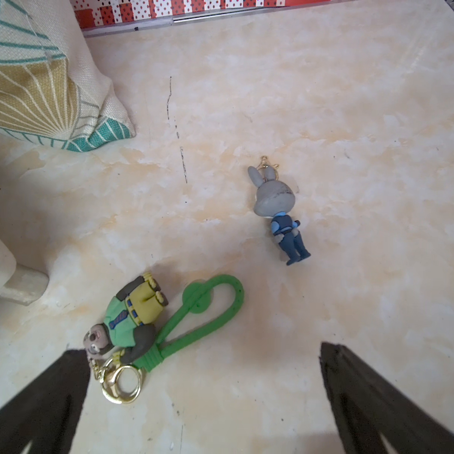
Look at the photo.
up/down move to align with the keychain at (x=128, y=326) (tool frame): Down: 0.053 metres.
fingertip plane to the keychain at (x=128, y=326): 0.067 metres.
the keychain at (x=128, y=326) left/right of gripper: Left.
